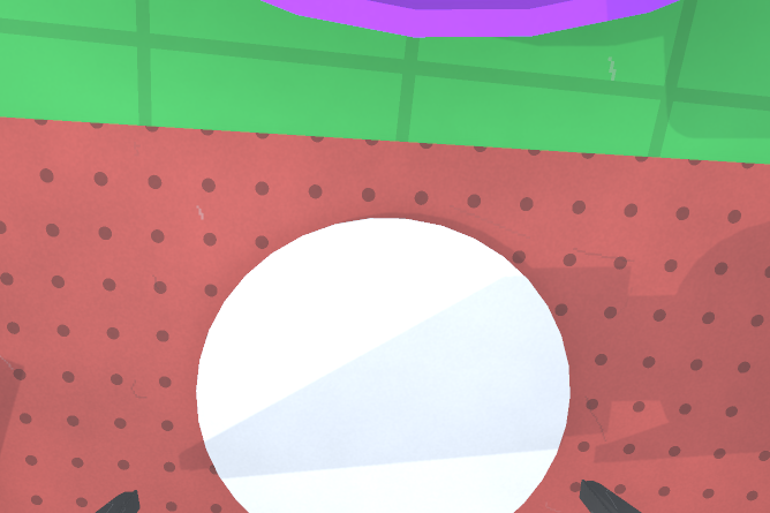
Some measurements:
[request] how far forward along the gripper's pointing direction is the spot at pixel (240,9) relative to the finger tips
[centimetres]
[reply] 1.3 cm forward.
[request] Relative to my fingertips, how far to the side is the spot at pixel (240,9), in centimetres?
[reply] Roughly 2.4 cm left.
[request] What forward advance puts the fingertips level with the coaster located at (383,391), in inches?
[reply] Something like 0.3 in.
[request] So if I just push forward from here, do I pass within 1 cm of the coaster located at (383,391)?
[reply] No.
